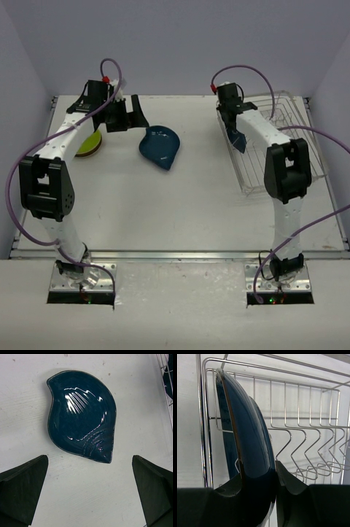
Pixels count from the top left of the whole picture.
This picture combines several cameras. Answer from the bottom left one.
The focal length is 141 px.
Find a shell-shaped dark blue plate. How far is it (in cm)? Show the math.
Location: (82, 415)
Endpoints: (81, 371), (81, 455)
Apparent size = 455 − 371 = 84 px
Actual size ≈ 16.3 cm
Distance from the camera = focal length × actual size ÷ apparent size = 141 × 16.3 ÷ 84 = 27.4 cm
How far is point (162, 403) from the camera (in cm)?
43.3
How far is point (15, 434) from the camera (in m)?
0.257
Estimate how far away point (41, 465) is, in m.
0.132
